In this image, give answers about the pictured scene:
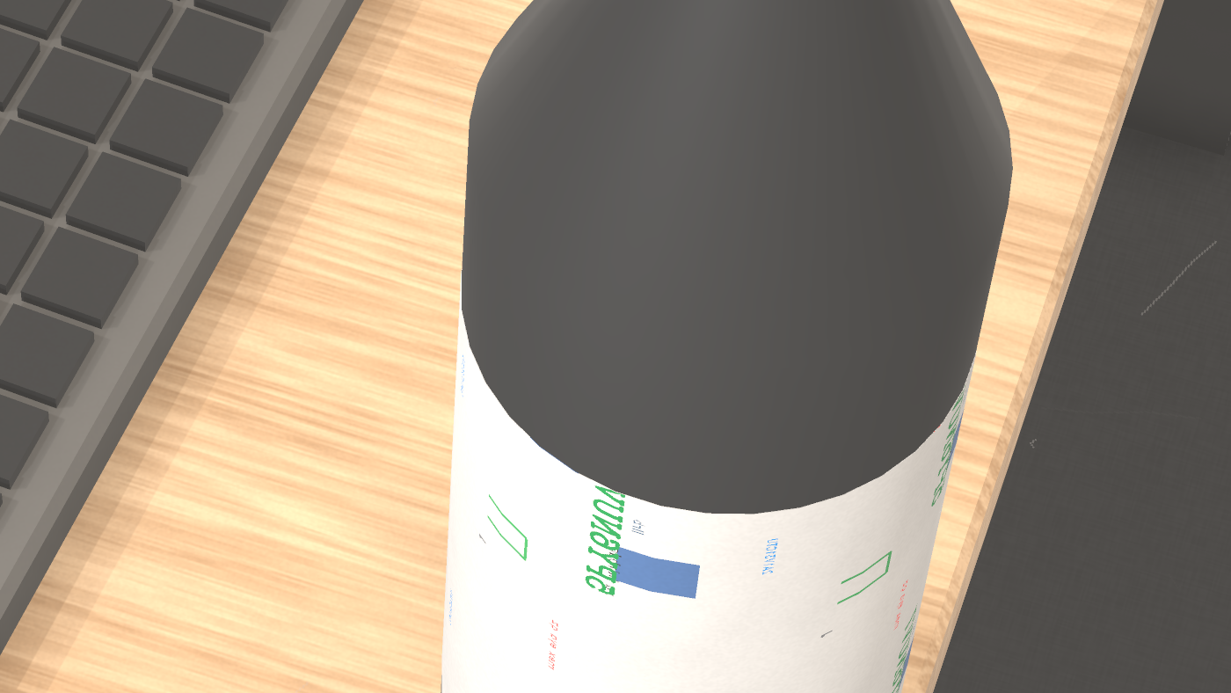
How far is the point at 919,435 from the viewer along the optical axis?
0.61 meters

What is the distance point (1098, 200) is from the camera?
5.547 feet

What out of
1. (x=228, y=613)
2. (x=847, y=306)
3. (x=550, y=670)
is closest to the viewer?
(x=847, y=306)

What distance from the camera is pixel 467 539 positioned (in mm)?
660

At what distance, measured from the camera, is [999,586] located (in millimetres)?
1585

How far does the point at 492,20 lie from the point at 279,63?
49mm

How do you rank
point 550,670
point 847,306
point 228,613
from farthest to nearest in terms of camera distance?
point 228,613 → point 550,670 → point 847,306

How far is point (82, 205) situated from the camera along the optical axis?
800 millimetres

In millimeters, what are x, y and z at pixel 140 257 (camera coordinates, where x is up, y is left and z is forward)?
(16, 88, 798)

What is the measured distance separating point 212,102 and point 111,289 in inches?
1.85

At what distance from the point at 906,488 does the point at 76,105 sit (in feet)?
0.80

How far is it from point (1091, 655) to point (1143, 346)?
0.14 m

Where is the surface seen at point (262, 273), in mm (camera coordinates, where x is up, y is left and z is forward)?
(14, 66, 814)

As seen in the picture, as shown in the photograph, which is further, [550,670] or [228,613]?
[228,613]

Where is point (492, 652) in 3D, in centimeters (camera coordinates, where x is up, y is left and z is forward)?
(-4.7, 1.9, 67.1)

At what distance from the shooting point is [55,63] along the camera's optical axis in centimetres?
81.9

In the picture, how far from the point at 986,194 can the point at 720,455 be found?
0.168 ft

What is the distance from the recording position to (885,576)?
64.4 centimetres

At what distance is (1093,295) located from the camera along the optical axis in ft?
5.46

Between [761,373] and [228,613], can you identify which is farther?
[228,613]

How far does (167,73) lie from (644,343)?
0.26 metres

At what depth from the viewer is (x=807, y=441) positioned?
598 millimetres

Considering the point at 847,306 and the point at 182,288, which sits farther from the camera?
the point at 182,288
